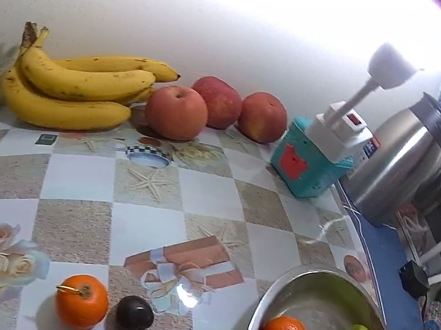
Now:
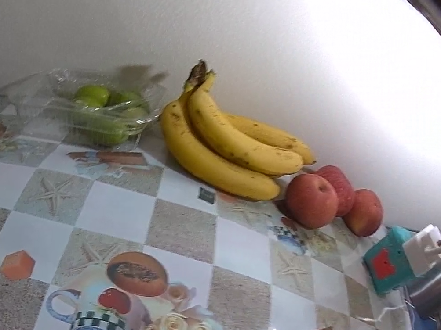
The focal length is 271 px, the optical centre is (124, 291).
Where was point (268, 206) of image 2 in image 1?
[125, 131]
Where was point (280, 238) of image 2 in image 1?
[132, 156]
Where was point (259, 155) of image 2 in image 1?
[91, 84]
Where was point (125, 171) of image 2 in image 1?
out of view
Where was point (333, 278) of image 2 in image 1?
[216, 185]
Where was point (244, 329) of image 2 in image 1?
[75, 253]
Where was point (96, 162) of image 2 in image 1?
out of view
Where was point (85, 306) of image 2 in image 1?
out of view
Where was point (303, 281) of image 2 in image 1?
[164, 192]
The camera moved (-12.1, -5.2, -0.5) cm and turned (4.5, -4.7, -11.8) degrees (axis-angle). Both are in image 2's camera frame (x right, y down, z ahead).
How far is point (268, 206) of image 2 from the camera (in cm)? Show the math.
In image 1: (125, 131)
Lens distortion: too large to triangulate
Depth by eye ~ 29.2 cm
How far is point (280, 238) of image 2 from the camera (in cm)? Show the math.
In image 1: (132, 156)
Lens distortion: too large to triangulate
Depth by eye ~ 26.7 cm
